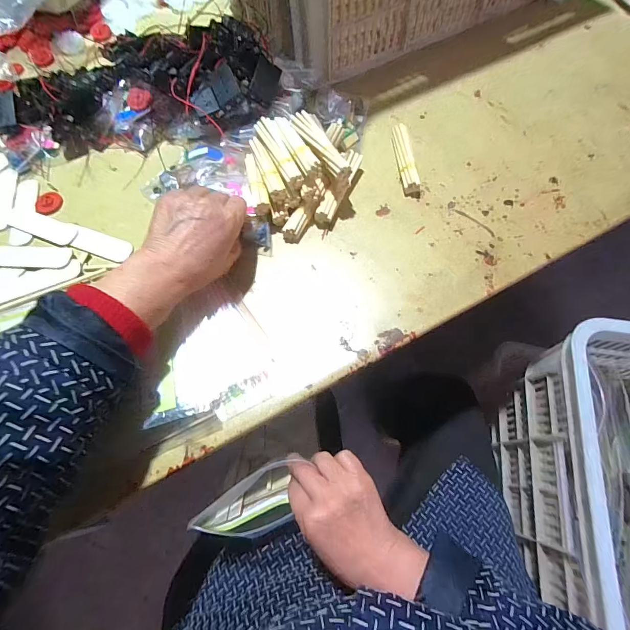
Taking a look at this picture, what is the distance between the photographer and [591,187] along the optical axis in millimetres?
419

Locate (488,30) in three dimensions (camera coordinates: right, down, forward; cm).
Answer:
(26.7, -43.8, 54.4)

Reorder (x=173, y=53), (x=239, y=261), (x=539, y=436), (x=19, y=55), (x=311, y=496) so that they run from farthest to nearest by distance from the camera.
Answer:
(x=19, y=55) → (x=539, y=436) → (x=173, y=53) → (x=239, y=261) → (x=311, y=496)

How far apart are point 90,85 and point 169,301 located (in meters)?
0.351

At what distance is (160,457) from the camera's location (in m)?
0.320

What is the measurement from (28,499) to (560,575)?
55.0 centimetres

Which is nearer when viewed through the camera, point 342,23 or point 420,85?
point 342,23

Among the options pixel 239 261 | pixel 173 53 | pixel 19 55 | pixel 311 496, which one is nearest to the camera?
pixel 311 496

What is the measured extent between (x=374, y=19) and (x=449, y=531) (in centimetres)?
66.6

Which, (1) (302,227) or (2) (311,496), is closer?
(2) (311,496)

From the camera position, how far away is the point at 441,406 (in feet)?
2.137

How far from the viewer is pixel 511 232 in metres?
0.397

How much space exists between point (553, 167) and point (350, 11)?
0.320 meters

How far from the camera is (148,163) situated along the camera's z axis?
47.4 centimetres

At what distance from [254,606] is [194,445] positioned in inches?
7.12

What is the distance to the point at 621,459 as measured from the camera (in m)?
0.484

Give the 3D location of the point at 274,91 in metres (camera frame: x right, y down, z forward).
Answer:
(-0.051, -0.286, 0.453)

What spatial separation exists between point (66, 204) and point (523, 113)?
60.6cm

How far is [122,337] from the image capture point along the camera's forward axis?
264 millimetres

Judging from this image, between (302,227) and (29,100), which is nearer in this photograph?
(302,227)

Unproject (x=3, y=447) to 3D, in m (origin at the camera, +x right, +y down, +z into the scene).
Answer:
(-0.183, 0.078, 0.208)

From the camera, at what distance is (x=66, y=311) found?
251 mm

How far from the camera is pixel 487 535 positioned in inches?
17.07
